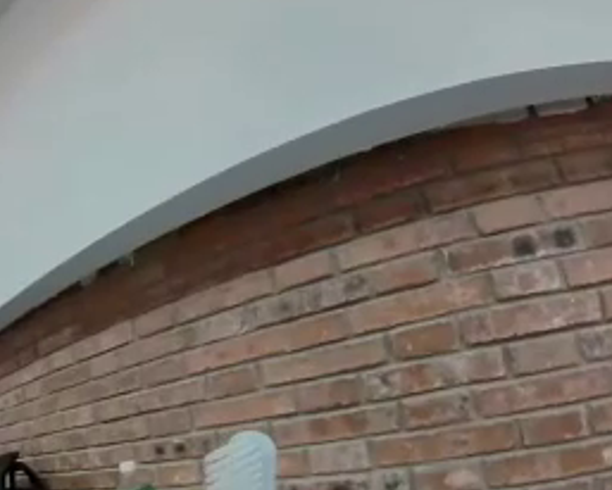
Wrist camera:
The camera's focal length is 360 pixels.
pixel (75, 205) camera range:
0.772 m.
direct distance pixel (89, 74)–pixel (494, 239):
1.023 m.
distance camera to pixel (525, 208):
0.624 m.
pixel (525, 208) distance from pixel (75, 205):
0.909 m.
